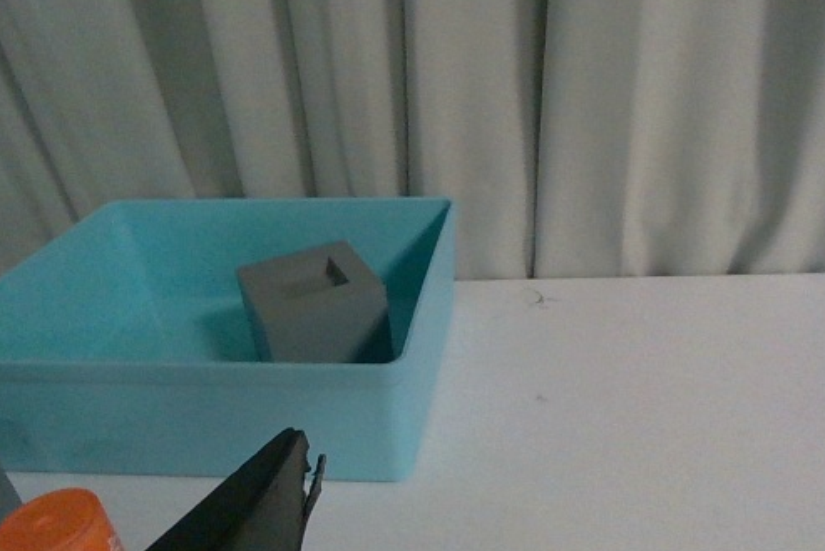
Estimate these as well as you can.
1. Compute the distance along the gripper's forward axis from the finger tips to the orange cylinder seen at <54, 548>.
[A] 12.5 centimeters
[B] 21.4 centimeters
A
2. Identify whether the orange cylinder seen at <54, 548> is left or right of the gripper in the image.
[A] left
[B] right
A
3. how far ahead of the gripper tips is the square-recess gray cube seen at <315, 302> along its axis
[A] 125.4 centimeters
[B] 16.9 centimeters
[C] 32.9 centimeters
[D] 64.2 centimeters
C
4. In the picture from the camera on the wrist, what's the up/down difference between the orange cylinder seen at <54, 548> and the gripper's direction line?
[A] 18.7 centimeters down
[B] 18.7 centimeters up
A
5. gripper has to go right for the square-recess gray cube seen at <315, 302>?
[A] No
[B] Yes
A
